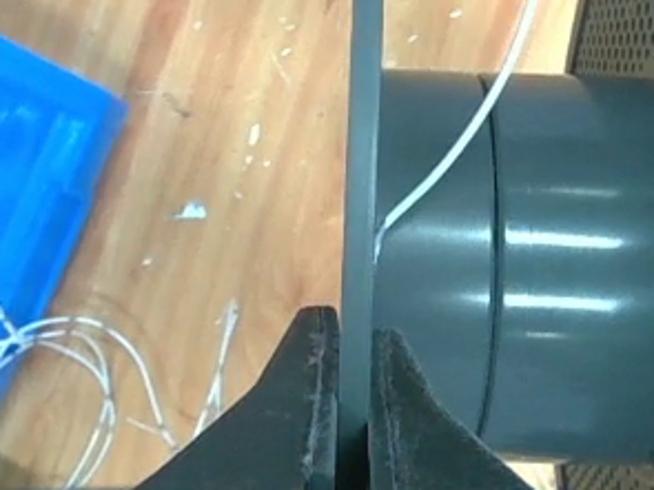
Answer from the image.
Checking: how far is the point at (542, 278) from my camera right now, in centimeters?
16.6 centimeters.

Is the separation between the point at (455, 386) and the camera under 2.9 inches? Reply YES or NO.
NO.

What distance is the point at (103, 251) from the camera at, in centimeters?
41.5 centimeters.

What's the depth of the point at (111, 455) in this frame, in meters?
It's roughly 0.411 meters from the lens.

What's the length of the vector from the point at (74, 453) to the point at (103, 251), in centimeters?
8.6 centimeters or so.

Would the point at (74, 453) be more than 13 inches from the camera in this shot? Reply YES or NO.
YES.

